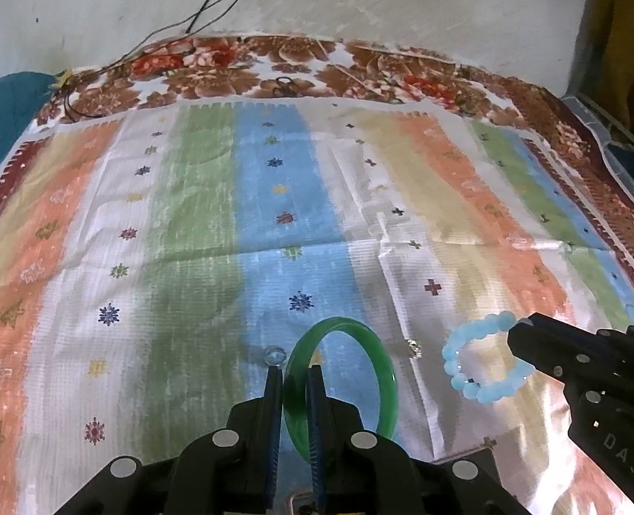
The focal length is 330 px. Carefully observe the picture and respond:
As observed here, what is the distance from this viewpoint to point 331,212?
1.279 ft

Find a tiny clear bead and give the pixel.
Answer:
[275,355]

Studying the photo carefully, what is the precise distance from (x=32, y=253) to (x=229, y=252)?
25.9 cm

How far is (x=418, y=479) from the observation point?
0.206ft

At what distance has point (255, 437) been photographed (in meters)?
0.075

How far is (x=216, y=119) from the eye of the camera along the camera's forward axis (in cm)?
51.9

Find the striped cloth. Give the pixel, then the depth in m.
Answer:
(192, 244), 0.336 m

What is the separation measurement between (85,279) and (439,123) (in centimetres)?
69.0

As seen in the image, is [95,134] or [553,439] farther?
[95,134]

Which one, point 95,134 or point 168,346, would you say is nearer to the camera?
point 168,346

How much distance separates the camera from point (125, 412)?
0.671 ft

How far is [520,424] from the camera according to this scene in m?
0.234

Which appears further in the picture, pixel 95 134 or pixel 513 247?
pixel 95 134

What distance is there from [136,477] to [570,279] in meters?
0.540

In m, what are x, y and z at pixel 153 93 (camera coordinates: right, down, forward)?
(-0.340, -0.367, 0.586)

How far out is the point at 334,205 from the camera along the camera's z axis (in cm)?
39.8

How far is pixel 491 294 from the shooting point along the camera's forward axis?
0.338 meters

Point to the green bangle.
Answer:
(381, 367)

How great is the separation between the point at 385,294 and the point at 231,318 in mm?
149

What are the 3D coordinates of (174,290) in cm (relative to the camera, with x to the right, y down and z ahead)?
(-13.8, 3.0, 29.5)
